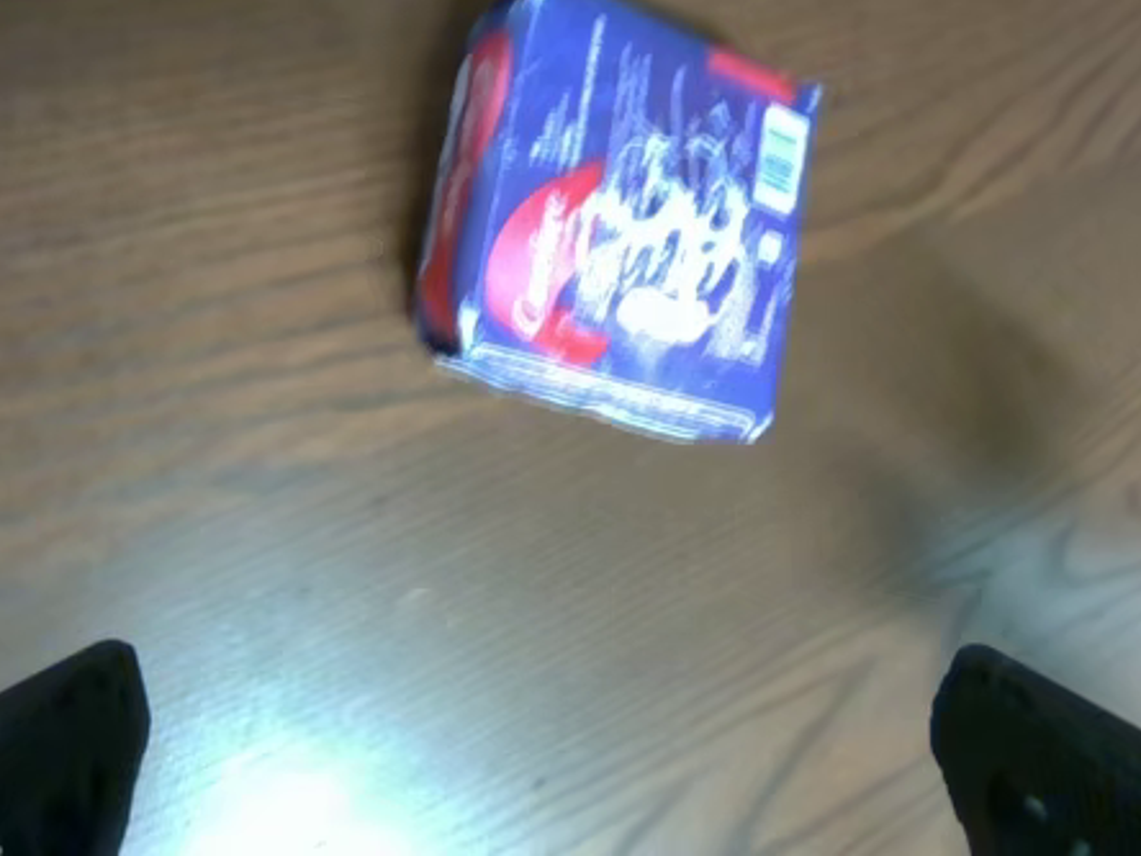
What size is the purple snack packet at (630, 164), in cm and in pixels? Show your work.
Real span: about 12.9 cm
Edge pixels: (582, 410), (659, 19)
Span in the image = sqrt((659 - 582)^2 + (410 - 19)^2) = 399 px
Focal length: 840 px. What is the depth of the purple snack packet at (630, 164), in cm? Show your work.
Depth = focal length * real span / span in the image = 840 * 12.9 / 399 = 27.2 cm
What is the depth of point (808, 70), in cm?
36.8
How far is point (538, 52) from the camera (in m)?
0.249
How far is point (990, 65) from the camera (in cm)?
42.1
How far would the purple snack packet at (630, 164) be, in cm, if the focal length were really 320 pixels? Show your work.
Depth = focal length * real span / span in the image = 320 * 12.9 / 399 = 10.3 cm
